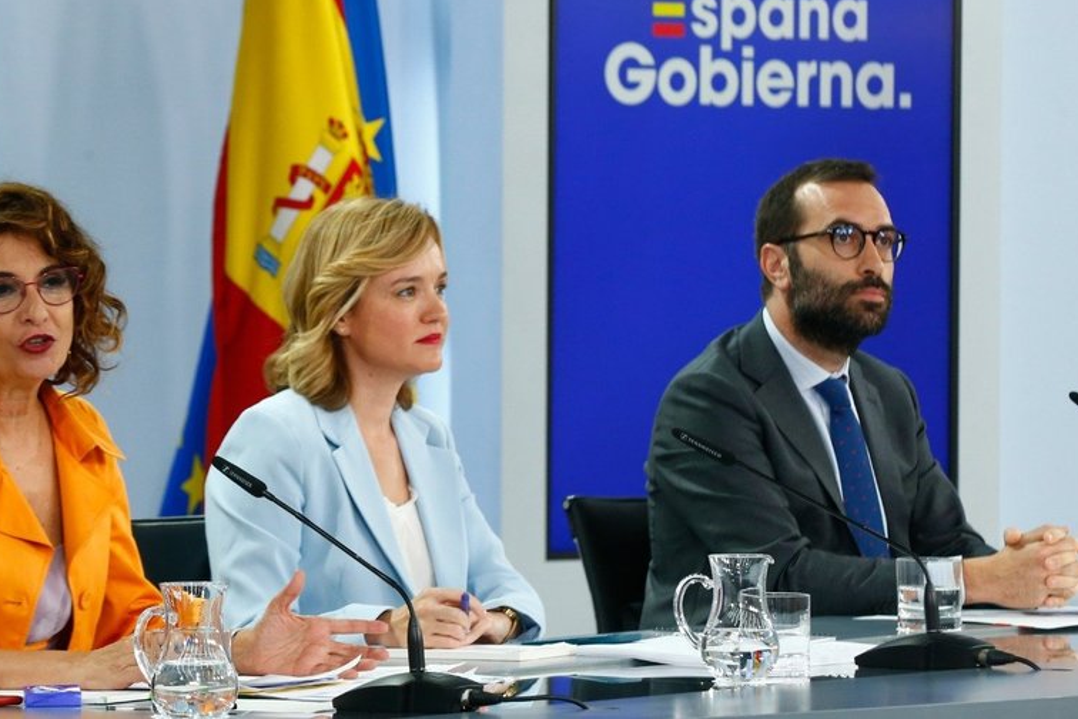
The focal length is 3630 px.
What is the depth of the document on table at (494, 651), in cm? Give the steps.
Endpoints: (391, 655), (572, 652)
Actual size ≈ 25.7 cm
Size in the image = √((572 − 391)² + (655 − 652)²) = 181 px
Distance from the camera = focal length × actual size ÷ size in the image = 3630 × 25.7 ÷ 181 = 515.4 cm
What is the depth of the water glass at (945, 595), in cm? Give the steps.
Endpoints: (924, 557), (924, 631)
Actual size ≈ 11.8 cm
Size in the image = 631 − 557 = 74 px
Distance from the camera = focal length × actual size ÷ size in the image = 3630 × 11.8 ÷ 74 = 578.8 cm
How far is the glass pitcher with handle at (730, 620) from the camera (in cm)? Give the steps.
Endpoints: (725, 553), (725, 687)
Actual size ≈ 16.5 cm
Size in the image = 687 − 553 = 134 px
Distance from the camera = focal length × actual size ÷ size in the image = 3630 × 16.5 ÷ 134 = 447.0 cm
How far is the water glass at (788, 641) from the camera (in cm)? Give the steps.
Endpoints: (787, 592), (791, 679)
Actual size ≈ 10.9 cm
Size in the image = √((791 − 787)² + (679 − 592)²) = 87 px
Distance from the camera = focal length × actual size ÷ size in the image = 3630 × 10.9 ÷ 87 = 454.8 cm
